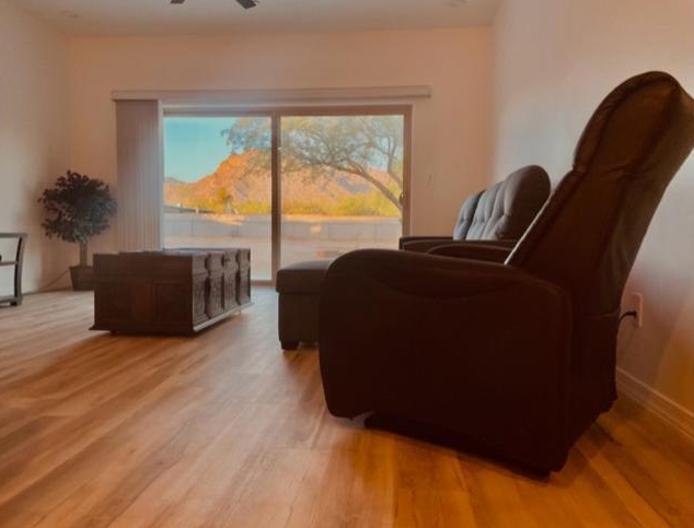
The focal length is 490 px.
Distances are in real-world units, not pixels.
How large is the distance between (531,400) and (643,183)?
603 millimetres

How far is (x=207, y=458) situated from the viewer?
4.57ft

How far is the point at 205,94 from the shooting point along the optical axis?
17.7 ft

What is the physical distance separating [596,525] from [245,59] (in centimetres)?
537

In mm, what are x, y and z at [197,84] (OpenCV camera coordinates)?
(-1648, -1979, 5410)

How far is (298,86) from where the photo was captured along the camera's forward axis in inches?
209

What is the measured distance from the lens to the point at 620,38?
80.6 inches

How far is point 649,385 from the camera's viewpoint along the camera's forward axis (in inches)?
71.1

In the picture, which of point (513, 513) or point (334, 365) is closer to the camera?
point (513, 513)

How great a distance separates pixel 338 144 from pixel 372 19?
4.36 ft

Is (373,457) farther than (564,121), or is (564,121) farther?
(564,121)

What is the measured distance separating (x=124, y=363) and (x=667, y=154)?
2.36 m

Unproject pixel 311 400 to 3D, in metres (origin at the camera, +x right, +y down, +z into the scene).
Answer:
(-0.14, 0.53, 1.91)

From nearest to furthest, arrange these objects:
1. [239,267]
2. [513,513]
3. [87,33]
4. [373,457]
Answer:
[513,513] < [373,457] < [239,267] < [87,33]

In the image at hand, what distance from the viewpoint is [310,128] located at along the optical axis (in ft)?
18.3

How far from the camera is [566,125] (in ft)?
8.77

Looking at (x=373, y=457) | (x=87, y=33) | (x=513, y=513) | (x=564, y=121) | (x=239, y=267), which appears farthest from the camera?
(x=87, y=33)

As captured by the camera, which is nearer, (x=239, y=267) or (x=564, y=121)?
(x=564, y=121)

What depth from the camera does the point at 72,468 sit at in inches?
52.0

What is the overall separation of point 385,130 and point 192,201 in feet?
7.95

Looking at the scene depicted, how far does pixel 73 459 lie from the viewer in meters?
1.37

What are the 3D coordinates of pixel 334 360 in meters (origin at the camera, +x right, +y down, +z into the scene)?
(-0.04, 0.31, 1.58)

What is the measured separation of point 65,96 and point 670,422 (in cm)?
618
